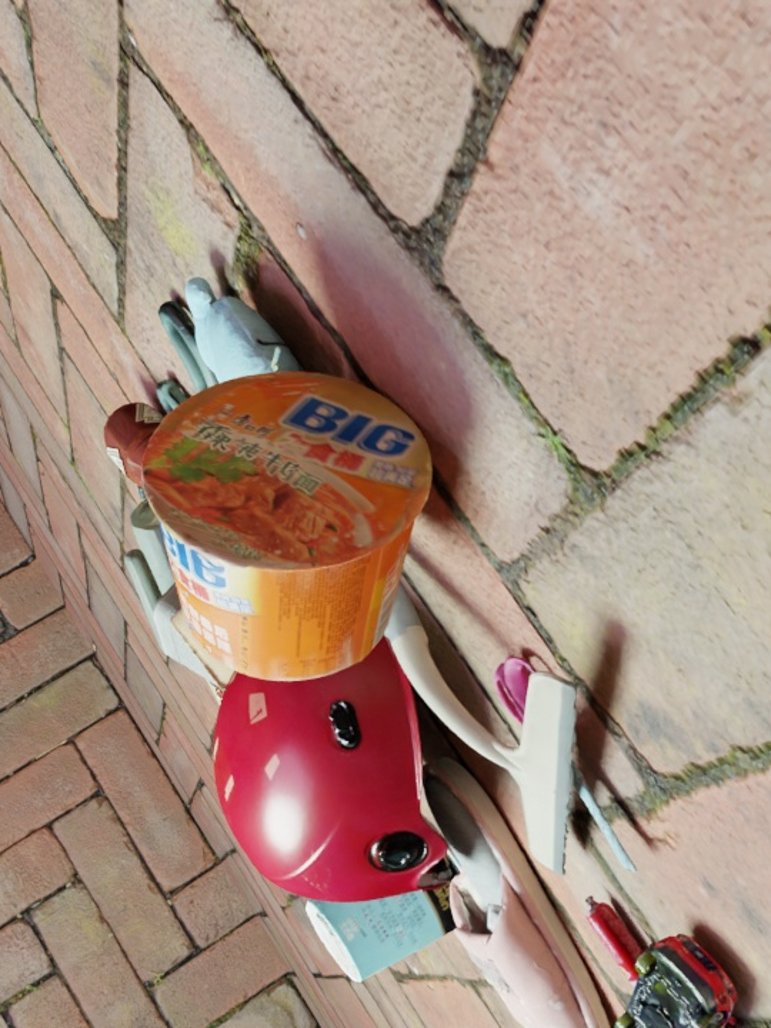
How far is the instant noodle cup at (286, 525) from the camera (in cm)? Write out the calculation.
Opposite edges: (286, 372), (286, 681)
Real span across the line of sight ≈ 16.8 cm
Span in pixels = 681 − 372 = 309 px
Focal length ≈ 1310 px
Depth = focal length × real span / span in pixels = 1310 × 16.8 / 309 = 71.2 cm
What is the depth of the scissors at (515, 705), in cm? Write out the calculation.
Opposite edges: (499, 664), (636, 869)
Real span across the line of sight ≈ 13.5 cm
Span in pixels = √((636 − 499)² + (869 − 664)²) = 247 px
Depth = focal length × real span / span in pixels = 1310 × 13.5 / 247 = 71.6 cm
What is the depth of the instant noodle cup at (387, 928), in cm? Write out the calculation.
Opposite edges: (316, 934), (452, 920)
Real span across the line of sight ≈ 11.5 cm
Span in pixels = √((452 − 316)² + (934 − 920)²) = 137 px
Depth = focal length × real span / span in pixels = 1310 × 11.5 / 137 = 110.0 cm
